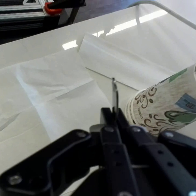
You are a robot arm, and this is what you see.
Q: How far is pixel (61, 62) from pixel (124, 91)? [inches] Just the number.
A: 4.9
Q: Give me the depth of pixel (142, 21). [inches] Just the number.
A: 18.7
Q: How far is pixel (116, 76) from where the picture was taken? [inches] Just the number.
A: 14.8
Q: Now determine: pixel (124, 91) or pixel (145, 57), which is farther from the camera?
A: pixel (145, 57)
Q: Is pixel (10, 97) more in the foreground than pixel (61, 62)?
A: yes
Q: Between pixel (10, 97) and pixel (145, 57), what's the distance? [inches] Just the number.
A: 11.1
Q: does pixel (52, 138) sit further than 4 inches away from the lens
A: yes
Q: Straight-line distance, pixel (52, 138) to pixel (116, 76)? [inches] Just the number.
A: 6.6
